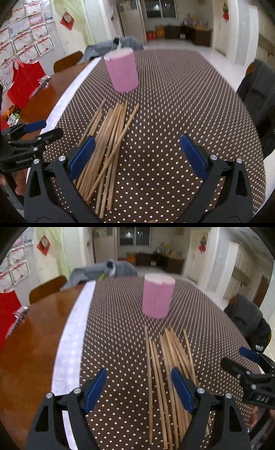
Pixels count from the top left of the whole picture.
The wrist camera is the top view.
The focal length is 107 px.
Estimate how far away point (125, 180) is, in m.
0.150
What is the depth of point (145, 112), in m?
0.253
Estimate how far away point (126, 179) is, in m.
0.150
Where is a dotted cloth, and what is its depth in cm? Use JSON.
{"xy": [180, 103], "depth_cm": 25.8}
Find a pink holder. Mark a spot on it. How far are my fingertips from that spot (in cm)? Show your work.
Where the fingertips would meet: pixel (138, 136), depth: about 12.9 cm
Pink holder: pixel (122, 70), depth: about 27.1 cm
Forward = object depth - fingertip depth = 27.1 - 12.9 = 14.2 cm
Right of the fingertips: about -4.1 cm
Down from the fingertips: about -13.4 cm
Distance = sqrt(forward^2 + right^2 + down^2) = sqrt(14.2^2 + (-4.1)^2 + (-13.4)^2) = 20.0 cm
